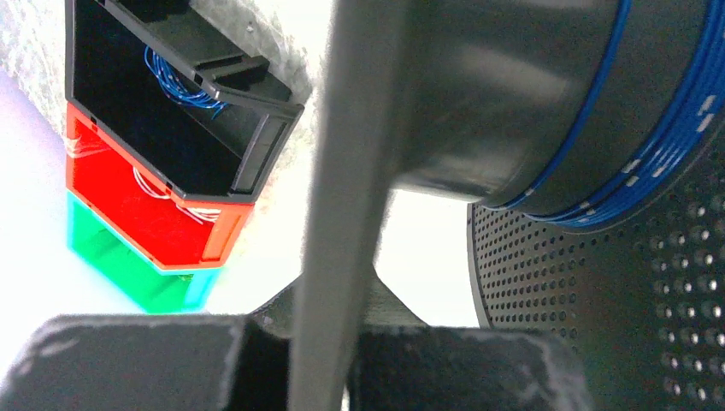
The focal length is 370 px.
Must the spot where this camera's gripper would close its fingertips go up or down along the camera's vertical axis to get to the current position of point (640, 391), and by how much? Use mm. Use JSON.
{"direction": "down", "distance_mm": 20}

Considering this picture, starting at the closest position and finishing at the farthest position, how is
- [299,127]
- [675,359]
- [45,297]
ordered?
[675,359], [299,127], [45,297]

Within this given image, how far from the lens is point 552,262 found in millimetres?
110

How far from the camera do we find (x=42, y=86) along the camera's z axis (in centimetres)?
46.9

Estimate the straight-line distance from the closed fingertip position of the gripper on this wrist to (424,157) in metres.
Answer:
0.07

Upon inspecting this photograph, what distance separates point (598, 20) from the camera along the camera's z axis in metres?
0.07

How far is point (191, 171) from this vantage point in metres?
0.34

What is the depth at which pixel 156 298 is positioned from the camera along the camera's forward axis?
48.7 centimetres

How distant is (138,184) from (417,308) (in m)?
0.35

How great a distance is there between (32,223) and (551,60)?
60.7cm

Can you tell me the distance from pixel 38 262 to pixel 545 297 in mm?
578

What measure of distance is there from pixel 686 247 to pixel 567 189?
0.03 m

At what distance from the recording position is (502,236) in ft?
0.48

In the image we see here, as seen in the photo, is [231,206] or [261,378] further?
[231,206]

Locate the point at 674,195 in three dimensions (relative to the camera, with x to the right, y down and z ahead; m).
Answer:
(0.063, -0.002, 0.073)

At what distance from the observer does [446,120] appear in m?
0.07

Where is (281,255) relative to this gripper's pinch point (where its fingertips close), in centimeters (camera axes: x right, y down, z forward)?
(-8.6, 3.8, 27.8)

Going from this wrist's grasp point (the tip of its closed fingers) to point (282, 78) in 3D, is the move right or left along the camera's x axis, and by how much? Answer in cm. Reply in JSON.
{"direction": "left", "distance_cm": 6.1}

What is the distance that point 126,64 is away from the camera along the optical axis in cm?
33.5

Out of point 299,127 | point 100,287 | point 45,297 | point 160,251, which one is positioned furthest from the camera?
point 100,287

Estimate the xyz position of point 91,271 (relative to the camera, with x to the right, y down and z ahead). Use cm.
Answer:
(-36.3, 8.6, 49.2)

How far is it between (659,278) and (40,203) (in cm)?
63.2

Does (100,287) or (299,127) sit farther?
(100,287)

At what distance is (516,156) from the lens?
8.3 centimetres

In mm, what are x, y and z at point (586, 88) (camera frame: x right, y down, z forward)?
(46, -24, 75)

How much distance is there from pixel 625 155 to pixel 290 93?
10.80 inches

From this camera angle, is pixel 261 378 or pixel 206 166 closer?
pixel 261 378
